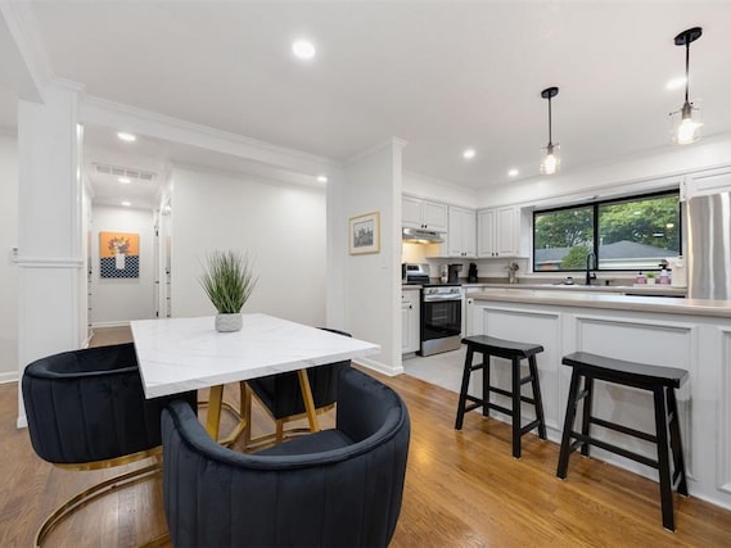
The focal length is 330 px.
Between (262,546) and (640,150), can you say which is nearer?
(262,546)

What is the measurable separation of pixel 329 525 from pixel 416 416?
6.52ft

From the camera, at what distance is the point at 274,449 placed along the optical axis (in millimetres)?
1144

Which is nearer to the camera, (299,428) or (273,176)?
(299,428)

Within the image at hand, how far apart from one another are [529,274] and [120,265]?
24.7 feet

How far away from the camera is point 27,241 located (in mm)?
2274

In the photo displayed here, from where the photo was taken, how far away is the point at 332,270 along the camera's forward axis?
4.21 metres

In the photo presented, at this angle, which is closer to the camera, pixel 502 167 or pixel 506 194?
pixel 502 167

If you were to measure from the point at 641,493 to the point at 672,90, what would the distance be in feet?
9.29

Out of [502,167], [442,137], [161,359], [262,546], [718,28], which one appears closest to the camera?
[262,546]

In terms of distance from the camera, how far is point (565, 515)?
1.49 metres

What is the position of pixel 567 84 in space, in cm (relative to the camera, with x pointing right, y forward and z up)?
(150, 246, 141)

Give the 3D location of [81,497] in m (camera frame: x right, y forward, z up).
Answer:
(-1.33, 1.55, -1.05)

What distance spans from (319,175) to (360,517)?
3821mm

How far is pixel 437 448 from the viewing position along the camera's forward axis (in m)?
2.06

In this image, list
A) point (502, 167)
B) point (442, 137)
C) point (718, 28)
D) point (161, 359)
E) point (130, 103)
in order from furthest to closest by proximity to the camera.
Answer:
point (502, 167)
point (442, 137)
point (130, 103)
point (718, 28)
point (161, 359)

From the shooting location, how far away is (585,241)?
4.78 m

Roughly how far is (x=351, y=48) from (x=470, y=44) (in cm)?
74

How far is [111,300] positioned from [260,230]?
4.00 metres

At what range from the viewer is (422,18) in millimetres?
1845

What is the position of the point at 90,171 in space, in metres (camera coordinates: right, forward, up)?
(-3.62, 4.34, 1.35)

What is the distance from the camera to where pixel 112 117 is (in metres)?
2.77

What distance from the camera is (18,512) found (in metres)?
1.50
